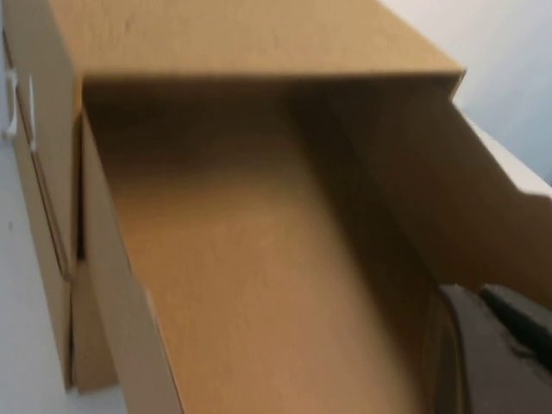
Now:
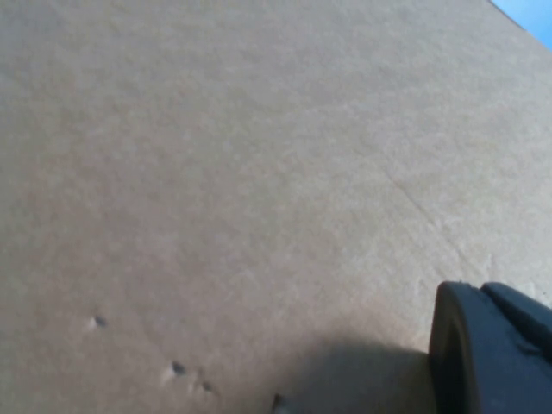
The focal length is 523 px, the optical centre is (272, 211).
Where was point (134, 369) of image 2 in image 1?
out of view
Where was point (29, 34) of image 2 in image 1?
out of view
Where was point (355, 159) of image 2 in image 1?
out of view
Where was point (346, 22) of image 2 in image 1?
out of view
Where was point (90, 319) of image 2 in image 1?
out of view
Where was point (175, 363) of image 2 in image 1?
out of view
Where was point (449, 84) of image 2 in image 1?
out of view
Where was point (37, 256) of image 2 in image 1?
out of view
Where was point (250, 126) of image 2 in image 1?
out of view
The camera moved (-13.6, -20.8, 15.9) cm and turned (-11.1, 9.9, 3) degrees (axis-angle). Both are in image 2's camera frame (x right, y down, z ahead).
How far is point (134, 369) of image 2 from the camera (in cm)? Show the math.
Same point in image 1: out of view, so can't triangulate
Depth ≈ 9.9 cm
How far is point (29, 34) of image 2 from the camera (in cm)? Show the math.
Same point in image 1: out of view, so can't triangulate
Depth ≈ 14.6 cm
